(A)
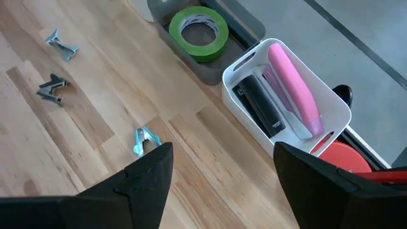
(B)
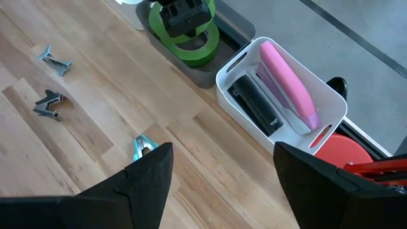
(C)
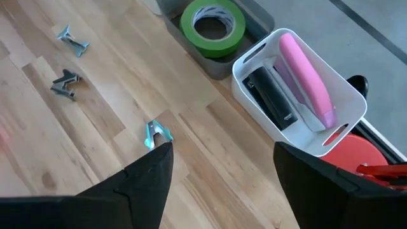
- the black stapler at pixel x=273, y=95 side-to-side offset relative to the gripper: right: 10.6 centimetres
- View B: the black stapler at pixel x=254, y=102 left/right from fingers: right: 7.4 centimetres
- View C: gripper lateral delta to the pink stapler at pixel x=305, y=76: right: 15.1 centimetres
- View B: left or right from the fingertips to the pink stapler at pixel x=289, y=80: right
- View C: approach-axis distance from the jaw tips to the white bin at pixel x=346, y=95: 23.4 centimetres
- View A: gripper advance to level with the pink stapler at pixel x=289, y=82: 25.2 centimetres
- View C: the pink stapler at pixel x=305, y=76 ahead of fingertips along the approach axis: 24.3 centimetres
